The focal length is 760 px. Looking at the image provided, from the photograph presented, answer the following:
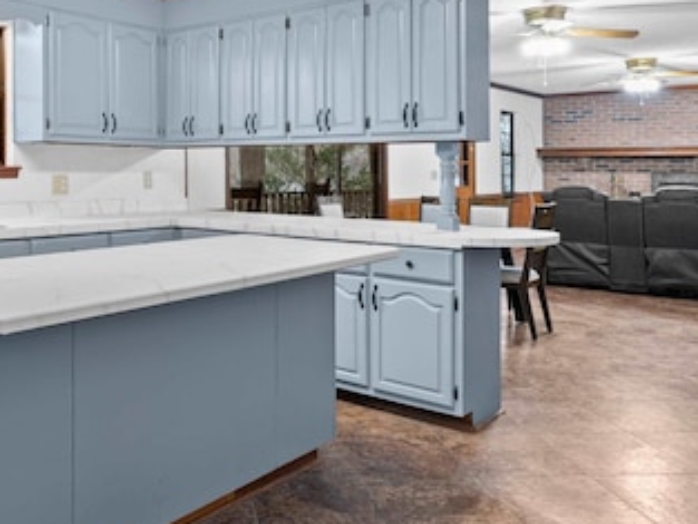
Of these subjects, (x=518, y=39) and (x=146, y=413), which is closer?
(x=146, y=413)

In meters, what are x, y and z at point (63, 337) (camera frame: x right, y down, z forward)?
(-0.76, 0.20, 1.96)

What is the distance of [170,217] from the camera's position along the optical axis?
4.63 m

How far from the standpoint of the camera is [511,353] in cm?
521

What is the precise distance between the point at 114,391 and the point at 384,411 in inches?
78.6

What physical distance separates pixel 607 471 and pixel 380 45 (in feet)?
7.34

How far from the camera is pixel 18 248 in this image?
3.65 m

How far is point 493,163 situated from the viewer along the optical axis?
36.5 ft

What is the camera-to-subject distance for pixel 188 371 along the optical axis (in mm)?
2372

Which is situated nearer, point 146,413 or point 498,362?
point 146,413

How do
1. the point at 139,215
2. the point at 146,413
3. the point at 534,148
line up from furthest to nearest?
the point at 534,148, the point at 139,215, the point at 146,413

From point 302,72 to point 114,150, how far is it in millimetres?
1502

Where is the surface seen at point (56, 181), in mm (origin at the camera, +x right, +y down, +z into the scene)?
(-1838, -503, 4579)

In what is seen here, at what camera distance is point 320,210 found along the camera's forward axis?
5.79 m

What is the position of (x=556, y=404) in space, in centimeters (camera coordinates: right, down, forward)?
(104, 72, 415)

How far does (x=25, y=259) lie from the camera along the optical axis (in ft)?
7.86

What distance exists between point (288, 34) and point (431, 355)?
2013 mm

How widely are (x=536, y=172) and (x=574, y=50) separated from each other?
185 inches

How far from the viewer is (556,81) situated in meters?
10.3

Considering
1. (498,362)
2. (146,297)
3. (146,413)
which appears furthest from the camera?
(498,362)

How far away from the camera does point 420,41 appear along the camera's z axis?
12.4ft

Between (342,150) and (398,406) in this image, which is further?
(342,150)

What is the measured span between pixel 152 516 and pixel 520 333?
13.0 feet
